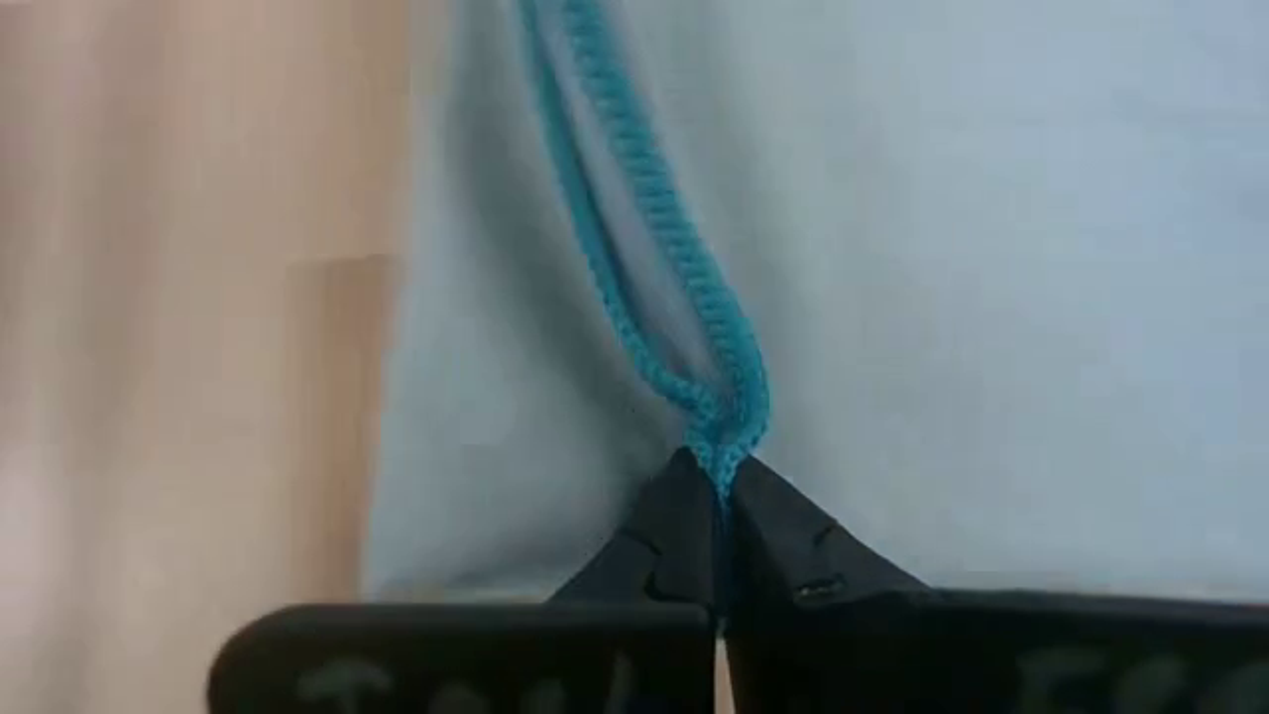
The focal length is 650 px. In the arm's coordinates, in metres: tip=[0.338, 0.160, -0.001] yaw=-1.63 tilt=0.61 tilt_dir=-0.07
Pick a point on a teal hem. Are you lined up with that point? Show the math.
Teal hem: pixel (718, 405)
Going straight down, the gripper lands at: (692, 477)
Offset right in the picture: about 0.005 m
Offset up in the picture: about 0.013 m
Picture right, in the arm's axes = (cos(yaw), sin(yaw)) = (cos(-1.63), sin(-1.63)) = (-0.059, -0.998)
Picture up, in the arm's axes = (-sin(yaw), cos(yaw)) = (0.998, -0.059)
Move = offset right * picture right + offset up * picture up = 0.005 * (-0.059, -0.998) + 0.013 * (0.998, -0.059) = (0.013, -0.006) m
New position = tip + move = (0.338, 0.160) + (0.013, -0.006) = (0.351, 0.154) m
Distance to move = sqrt(0.013^2 + (-0.006)^2) = 0.014 m
Lined up (within 0.02 m)? 0.014 < 0.02, so yes
